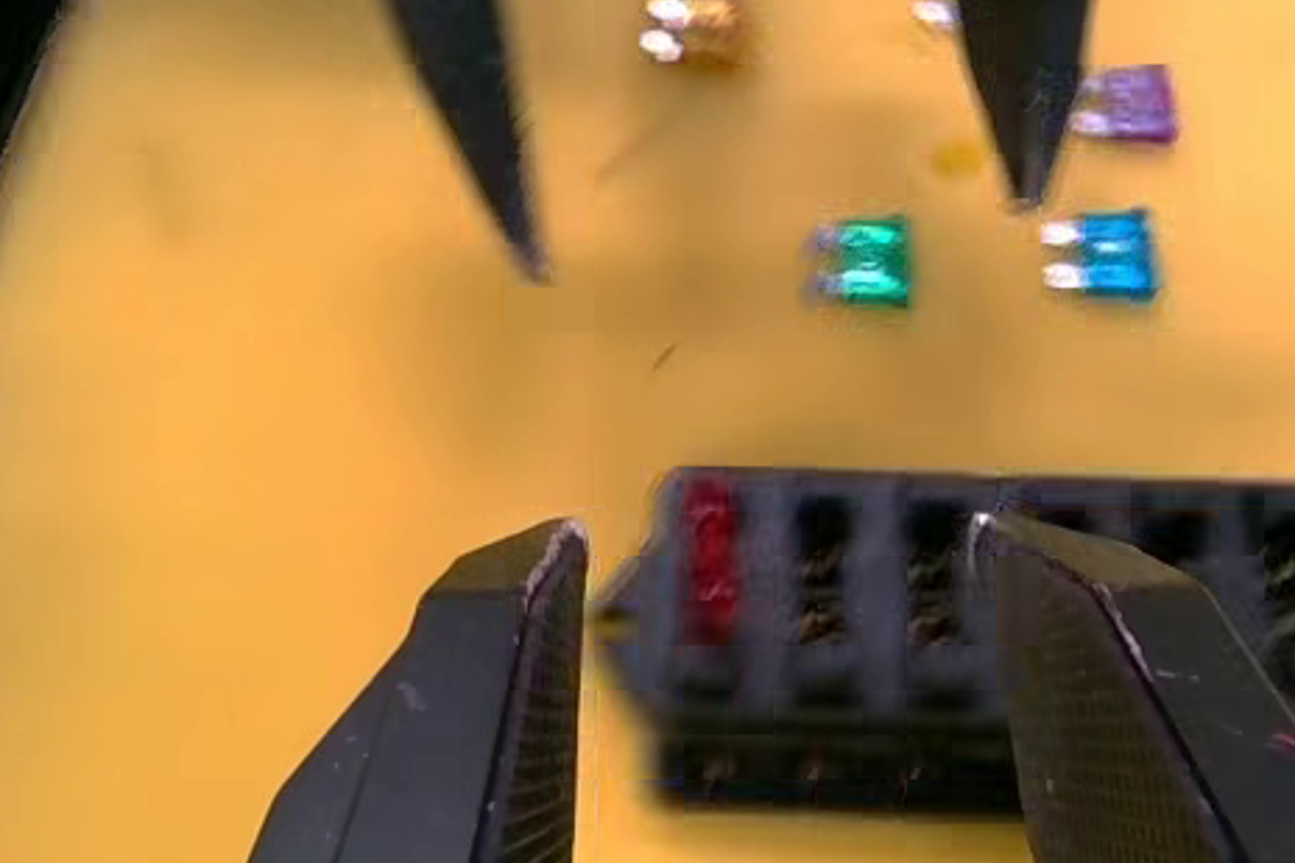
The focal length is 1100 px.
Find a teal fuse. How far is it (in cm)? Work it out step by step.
Location: (1109, 249)
Edge pixels: (1060, 260), (1152, 254)
Size in pixels = √((1152 - 1060)² + (260 - 254)²) = 92 px
Physical size ≈ 1.6 cm
Distance from the camera = focal length · physical size / size in pixels = 1100 · 1.6 / 92 = 19.1 cm
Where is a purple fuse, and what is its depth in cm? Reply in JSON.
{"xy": [1126, 101], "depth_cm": 21.6}
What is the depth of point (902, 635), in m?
0.149
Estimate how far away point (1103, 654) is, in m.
0.073
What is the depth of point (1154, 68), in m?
0.219
